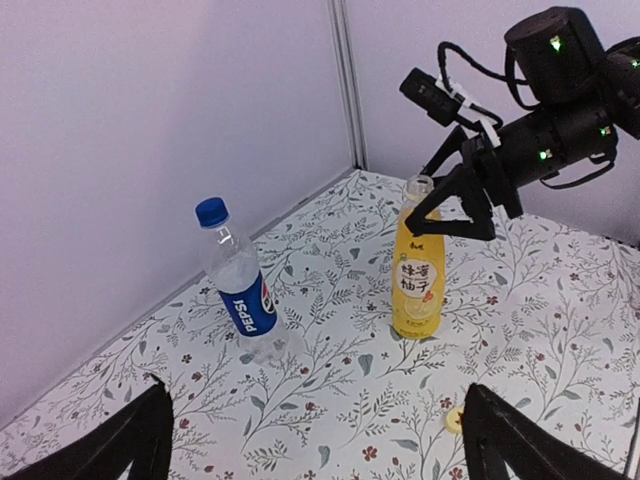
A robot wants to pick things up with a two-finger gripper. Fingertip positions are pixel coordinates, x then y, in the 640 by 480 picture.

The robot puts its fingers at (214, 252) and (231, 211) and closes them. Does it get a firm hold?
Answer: Yes

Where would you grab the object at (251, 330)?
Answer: [[192, 231], [243, 220]]

